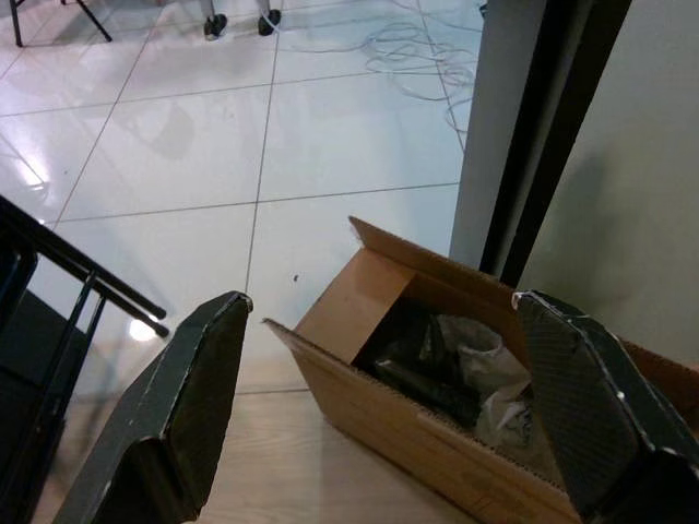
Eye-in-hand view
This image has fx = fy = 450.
[request] Need the farther of pixel (21, 490) and pixel (419, 200) from the camera. Tell me briefly.
[reply] Of pixel (21, 490) and pixel (419, 200), the camera is farther from pixel (419, 200).
[request] I'm wondering how far pixel (419, 200) is from pixel (21, 490). Tell me briefly.
[reply] The distance separating pixel (21, 490) and pixel (419, 200) is roughly 90.5 cm.
[request] Which is further off, pixel (585, 80) or pixel (89, 425)? Tell me briefly.
[reply] Depth comparison of pixel (585, 80) and pixel (89, 425): the farther is pixel (89, 425).
[request] For pixel (66, 335) and pixel (244, 179), which is farther from the camera? Tell me briefly.
[reply] Ranking pixel (66, 335) and pixel (244, 179) by depth, the farther comes out as pixel (244, 179).
